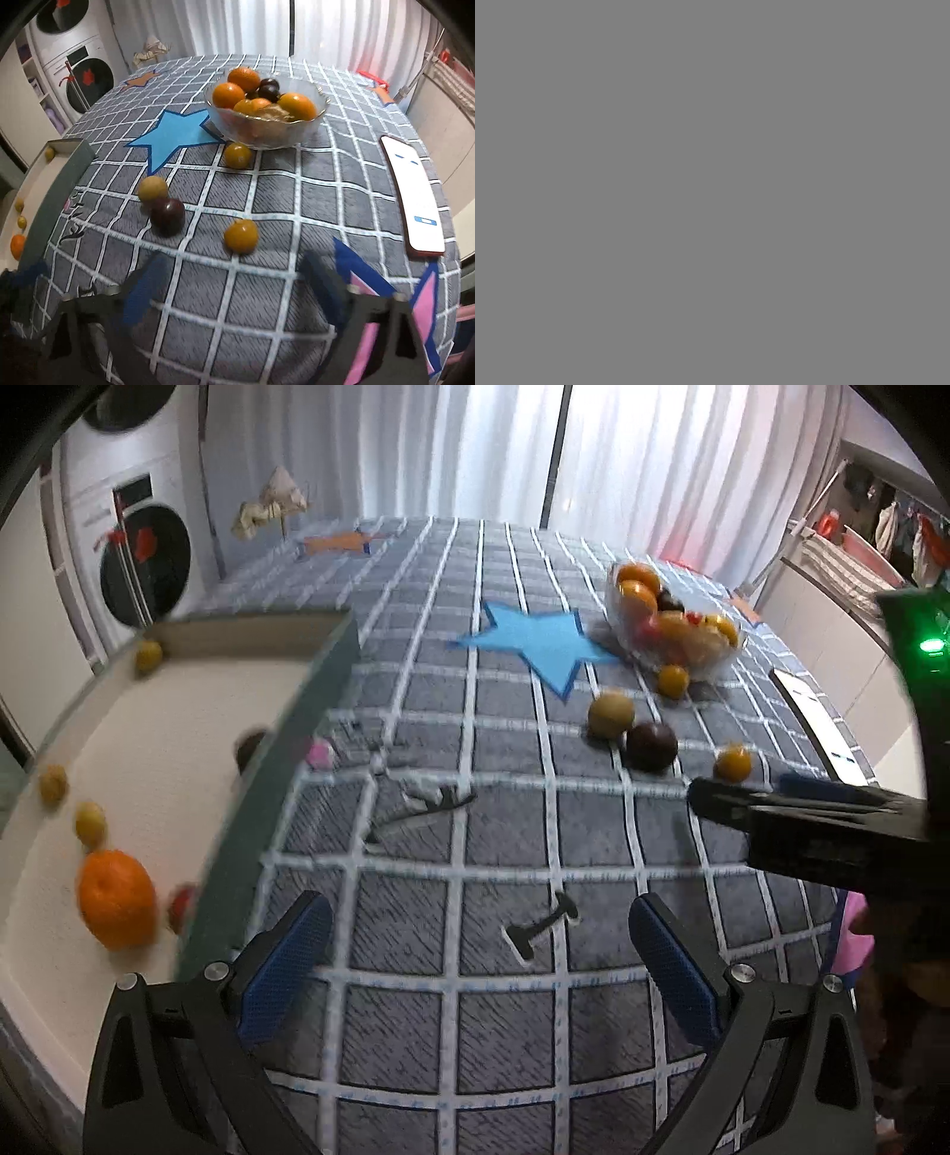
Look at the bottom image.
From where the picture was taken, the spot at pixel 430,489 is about 1.087 meters away.
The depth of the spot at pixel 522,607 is 0.276 meters.
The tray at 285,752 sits 0.137 meters from the camera.
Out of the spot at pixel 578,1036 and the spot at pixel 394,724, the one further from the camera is the spot at pixel 394,724.
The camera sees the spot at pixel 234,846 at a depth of 0.105 meters.
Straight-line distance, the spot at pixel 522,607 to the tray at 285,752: 0.227 meters.
